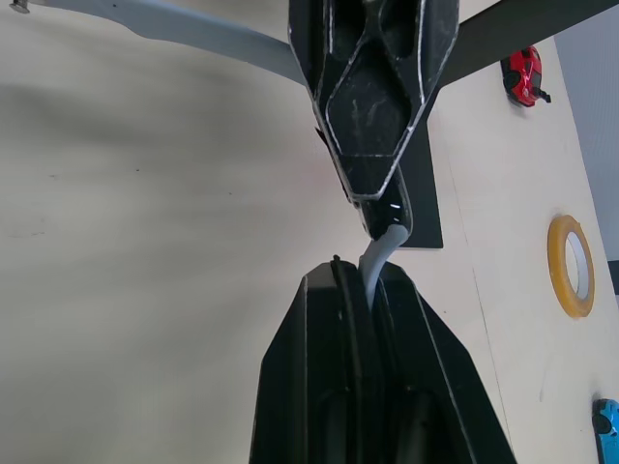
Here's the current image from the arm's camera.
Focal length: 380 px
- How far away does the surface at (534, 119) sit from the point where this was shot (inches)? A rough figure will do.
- approximately 18 inches
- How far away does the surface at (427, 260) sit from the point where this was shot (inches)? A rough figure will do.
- approximately 10 inches
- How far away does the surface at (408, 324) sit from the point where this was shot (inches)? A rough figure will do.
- approximately 3 inches
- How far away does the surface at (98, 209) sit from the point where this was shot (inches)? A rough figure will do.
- approximately 5 inches
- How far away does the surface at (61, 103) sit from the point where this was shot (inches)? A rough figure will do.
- approximately 5 inches
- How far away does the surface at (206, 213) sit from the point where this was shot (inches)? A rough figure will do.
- approximately 6 inches
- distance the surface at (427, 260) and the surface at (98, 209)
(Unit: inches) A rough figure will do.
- approximately 8 inches
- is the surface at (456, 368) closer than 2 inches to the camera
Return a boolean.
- false
